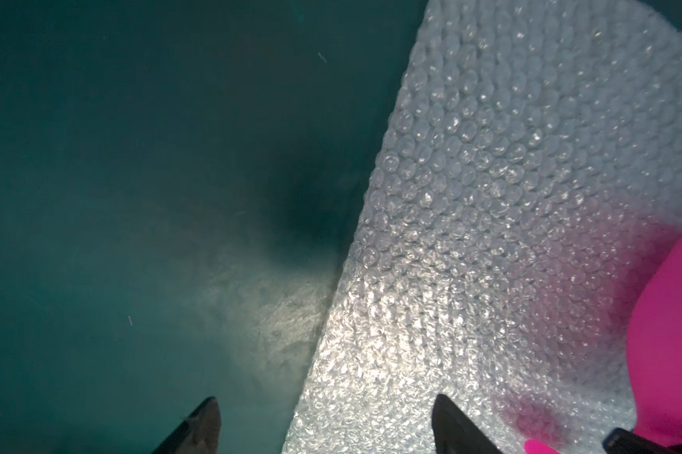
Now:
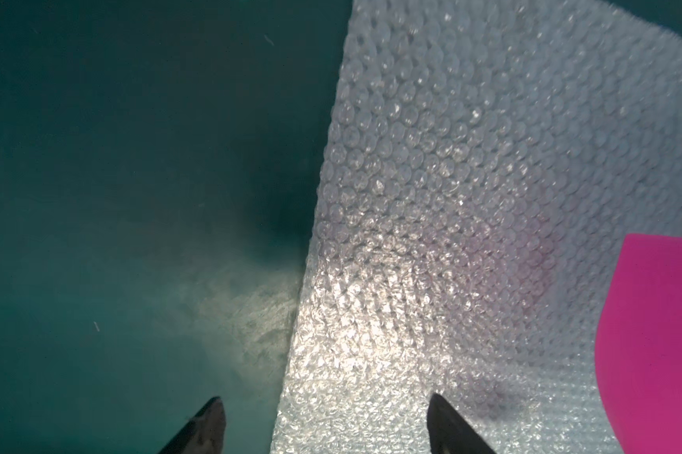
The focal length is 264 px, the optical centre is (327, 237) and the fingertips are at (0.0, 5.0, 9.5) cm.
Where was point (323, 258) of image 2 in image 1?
[361, 264]
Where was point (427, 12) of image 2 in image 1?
[499, 28]
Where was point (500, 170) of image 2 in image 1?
[553, 197]
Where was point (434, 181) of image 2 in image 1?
[483, 200]
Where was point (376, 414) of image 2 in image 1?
[392, 431]
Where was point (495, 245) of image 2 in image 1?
[538, 274]
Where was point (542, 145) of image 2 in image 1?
[602, 176]
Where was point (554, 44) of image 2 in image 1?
[628, 73]
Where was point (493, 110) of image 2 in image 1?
[555, 134]
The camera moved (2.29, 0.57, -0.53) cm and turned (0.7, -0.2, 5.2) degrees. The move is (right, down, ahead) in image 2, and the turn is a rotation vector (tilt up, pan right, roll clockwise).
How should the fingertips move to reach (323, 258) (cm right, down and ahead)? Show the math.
Match in image 1: (361, 264)
Lens distortion: small
Without the rotation = (361, 264) rotated by (-0.7, 0.2, -5.2) degrees = (364, 264)
Shift in x = 364 − 323 = 41 px
Pixels from centre = 364 − 327 = 37 px
Depth = (focal length × move right − pixels from centre × move ahead) ÷ shift = (264 × 2.29 − 37 × (-0.53)) ÷ 41 = (604.56 − (-19.61)) ÷ 41 = 624.17 ÷ 41 = 15.2 cm
Right of the camera = (x − centre x) × depth ÷ focal length = (323 − 327) × 15.2 ÷ 264 = -0.2 cm
Down from the camera = (y − centre y) × depth ÷ focal length = (258 − 237) × 15.2 ÷ 264 = 1.2 cm
From the fingertips = (right, down, depth) − fingertips = (-0.2, 1.2, 15.2) − (0.0, 5.0, 9.5) = (-0.2, -3.8, 5.7) cm
Would the fingertips close on that exact spot? no
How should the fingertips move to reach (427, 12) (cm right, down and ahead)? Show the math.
Match in image 1: (499, 28)
Lens distortion: small
Without the rotation = (499, 28) rotated by (-0.7, 0.2, -5.2) degrees = (479, 18)
Shift in x = 479 − 427 = 52 px
Pixels from centre = 479 − 327 = 152 px
Depth = (focal length × move right − pixels from centre × move ahead) ÷ shift = (264 × 2.29 − 152 × (-0.53)) ÷ 52 = (604.56 − (-80.56)) ÷ 52 = 685.12 ÷ 52 = 13.2 cm
Right of the camera ≈ 5.0 cm
Down from the camera ≈ -10.6 cm
From the fingertips = (right, down, depth) − fingertips = (5.0, -10.6, 13.2) − (0.0, 5.0, 9.5) = (5.0, -15.6, 3.7) cm
Would the fingertips close on that exact spot? no
